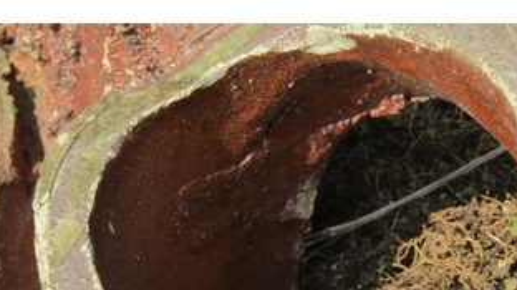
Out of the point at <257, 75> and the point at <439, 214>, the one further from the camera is the point at <439, 214>.
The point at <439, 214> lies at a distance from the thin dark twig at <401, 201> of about 1.4cm.
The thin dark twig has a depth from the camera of 62.7cm.
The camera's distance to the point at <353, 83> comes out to 56.3cm.
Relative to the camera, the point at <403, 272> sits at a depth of 62.6cm.
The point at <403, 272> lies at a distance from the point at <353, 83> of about 8.6cm.
